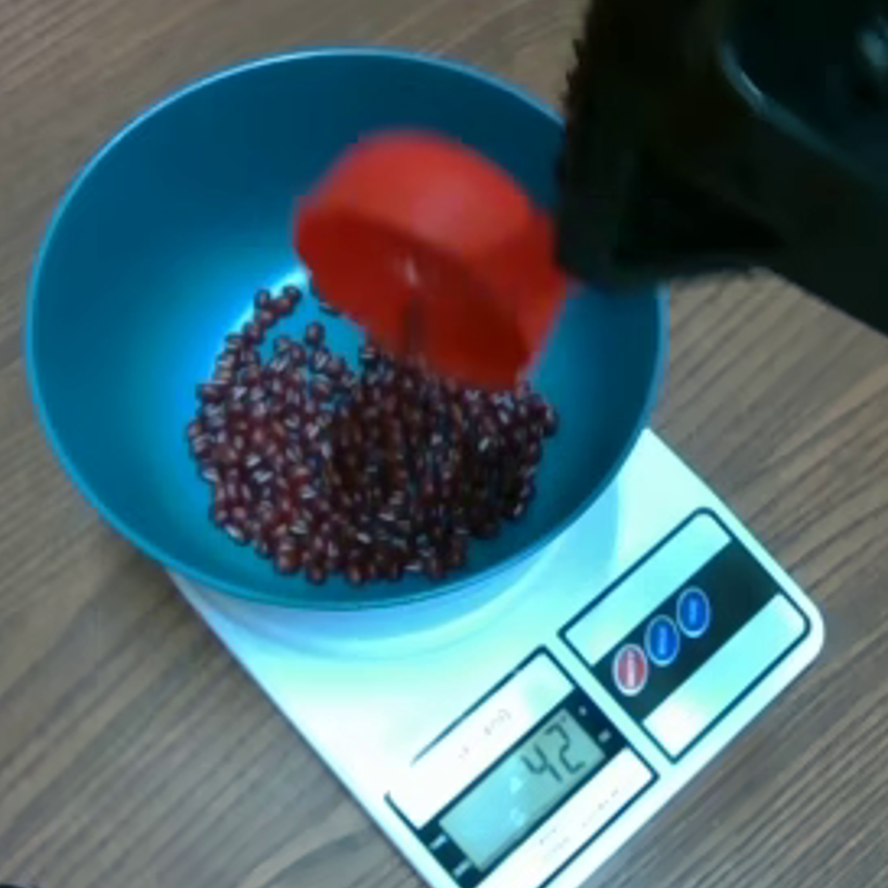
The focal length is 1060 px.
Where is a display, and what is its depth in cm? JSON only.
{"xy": [554, 756], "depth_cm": 32.8}
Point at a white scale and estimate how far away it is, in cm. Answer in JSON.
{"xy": [512, 707], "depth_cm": 32.9}
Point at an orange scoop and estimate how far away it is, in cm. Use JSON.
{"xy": [417, 226], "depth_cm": 22.2}
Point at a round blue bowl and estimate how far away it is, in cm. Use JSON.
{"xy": [164, 248], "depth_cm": 31.5}
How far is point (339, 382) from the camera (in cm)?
33.3
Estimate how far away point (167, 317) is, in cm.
32.4
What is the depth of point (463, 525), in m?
0.32
